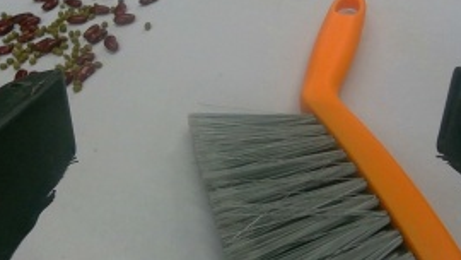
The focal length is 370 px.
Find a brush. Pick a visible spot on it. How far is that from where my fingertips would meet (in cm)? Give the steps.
Where the fingertips would meet: pixel (257, 105), depth: about 11.2 cm
Brush: pixel (328, 223), depth: about 14.3 cm
Forward = object depth - fingertip depth = 14.3 - 11.2 = 3.1 cm
Right of the fingertips: about 3.0 cm
Down from the fingertips: about 4.7 cm
Total distance = sqrt(forward^2 + right^2 + down^2) = sqrt(3.1^2 + 3.0^2 + 4.7^2) = 6.4 cm
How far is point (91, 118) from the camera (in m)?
0.21
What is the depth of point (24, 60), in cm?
25.4
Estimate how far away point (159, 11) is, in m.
0.28
